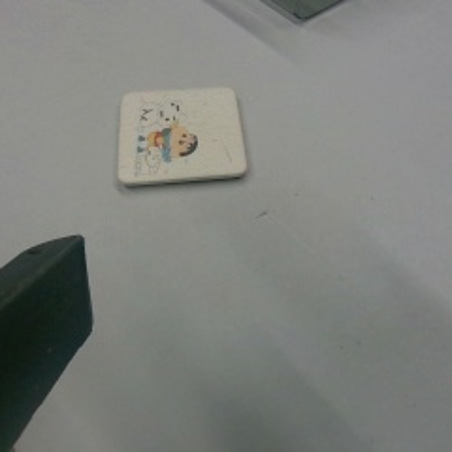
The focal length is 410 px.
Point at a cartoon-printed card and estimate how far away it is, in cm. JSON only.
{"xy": [179, 134], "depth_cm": 19.3}
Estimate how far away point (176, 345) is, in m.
0.148
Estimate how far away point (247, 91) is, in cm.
21.7
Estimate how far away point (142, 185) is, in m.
0.182
